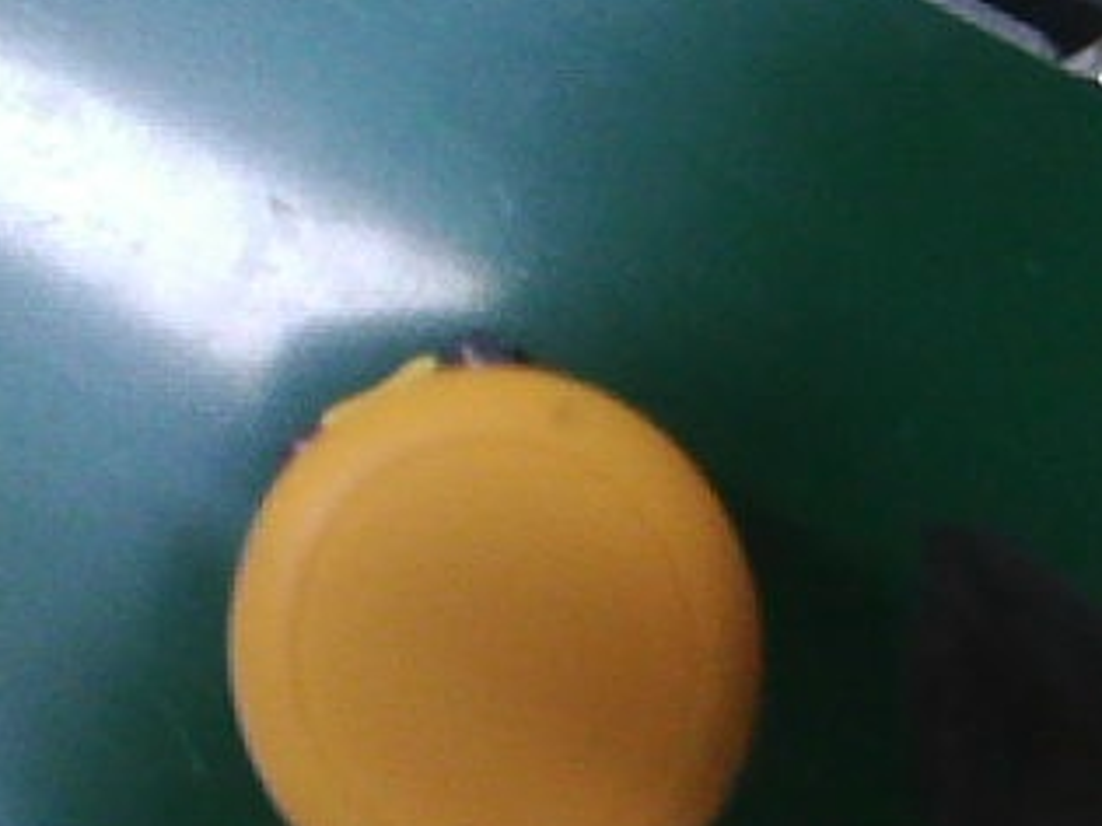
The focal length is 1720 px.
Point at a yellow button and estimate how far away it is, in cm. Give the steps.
Position in the image: (491, 607)
Opposite edges: (232, 651), (757, 651)
Apparent span = 757 - 232 = 525 px
Actual span ~ 4.5 cm
Distance = focal length * actual span / apparent span = 1720 * 4.5 / 525 = 14.7 cm
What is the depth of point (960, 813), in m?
0.107
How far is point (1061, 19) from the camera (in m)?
0.228
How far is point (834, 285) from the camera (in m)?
0.201
